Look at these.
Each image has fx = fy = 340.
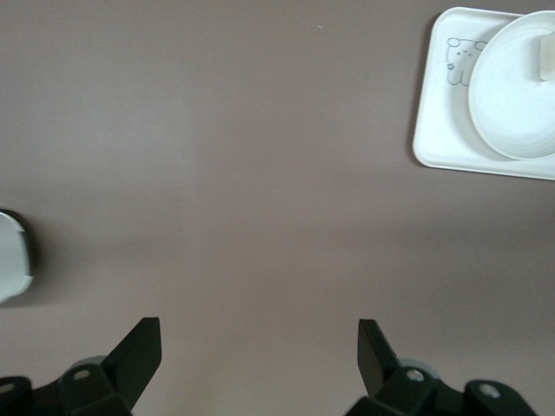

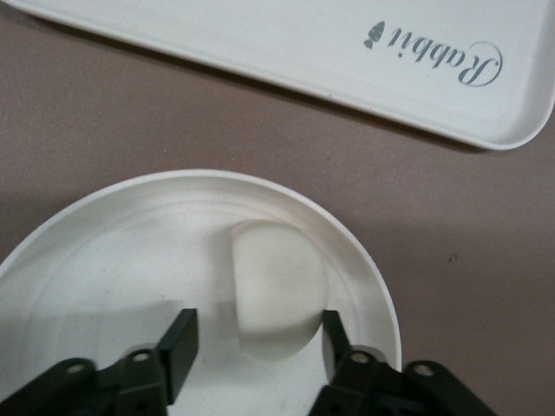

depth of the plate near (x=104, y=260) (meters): 0.16
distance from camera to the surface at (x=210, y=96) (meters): 0.17
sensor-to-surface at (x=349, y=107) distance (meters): 0.18
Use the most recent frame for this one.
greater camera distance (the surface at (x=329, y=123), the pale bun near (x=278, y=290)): surface at (x=329, y=123)
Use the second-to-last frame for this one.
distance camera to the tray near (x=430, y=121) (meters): 0.50
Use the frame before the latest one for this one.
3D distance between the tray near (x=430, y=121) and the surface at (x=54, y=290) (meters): 0.63
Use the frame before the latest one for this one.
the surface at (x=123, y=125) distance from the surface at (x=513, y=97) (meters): 0.57
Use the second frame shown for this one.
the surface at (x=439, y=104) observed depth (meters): 0.19
